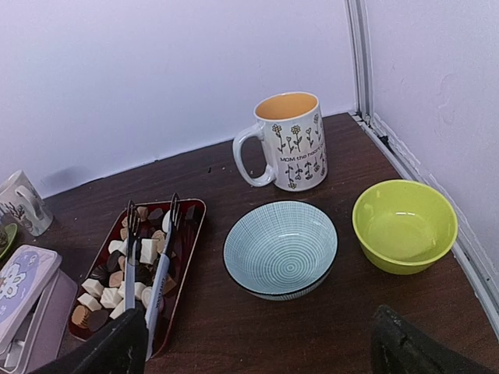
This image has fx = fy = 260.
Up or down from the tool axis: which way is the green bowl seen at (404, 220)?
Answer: To aim directly at the green bowl seen at (404, 220), the end effector must shift, in its own frame, down.
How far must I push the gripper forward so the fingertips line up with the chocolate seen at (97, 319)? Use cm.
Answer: About 11 centimeters.
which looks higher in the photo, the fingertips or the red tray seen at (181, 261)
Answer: The red tray seen at (181, 261) is higher in the photo.
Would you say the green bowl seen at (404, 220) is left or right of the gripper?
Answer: Confirmed: right.
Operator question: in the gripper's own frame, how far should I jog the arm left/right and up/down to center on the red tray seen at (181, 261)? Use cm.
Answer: Aligning the claw with the red tray seen at (181, 261) in the gripper's frame takes 10 centimeters to the left and 13 centimeters down.
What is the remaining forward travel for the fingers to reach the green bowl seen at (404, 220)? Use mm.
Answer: The green bowl seen at (404, 220): 176 millimeters.
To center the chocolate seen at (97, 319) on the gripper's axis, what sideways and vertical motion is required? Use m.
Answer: To center the chocolate seen at (97, 319) on the tool axis, the gripper moves 0.19 meters to the left and 0.17 meters down.
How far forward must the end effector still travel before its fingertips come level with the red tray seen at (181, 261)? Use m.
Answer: Approximately 0.19 meters.
